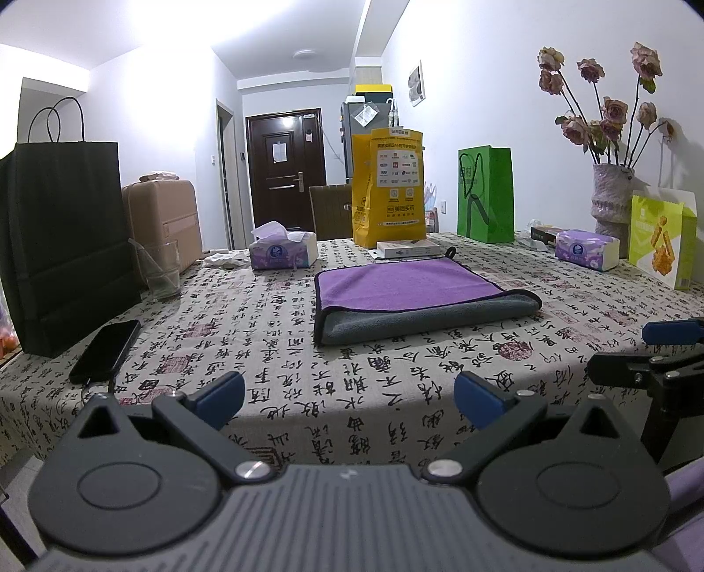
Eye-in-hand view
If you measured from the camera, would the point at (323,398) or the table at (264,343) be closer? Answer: The point at (323,398).
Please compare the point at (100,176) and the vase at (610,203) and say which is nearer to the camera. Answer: The point at (100,176).
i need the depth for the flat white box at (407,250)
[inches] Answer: 28.6 inches.
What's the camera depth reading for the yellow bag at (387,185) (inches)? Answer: 30.8 inches.
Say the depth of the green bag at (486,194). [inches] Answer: 32.1 inches.
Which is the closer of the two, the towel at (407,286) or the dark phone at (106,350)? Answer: The dark phone.
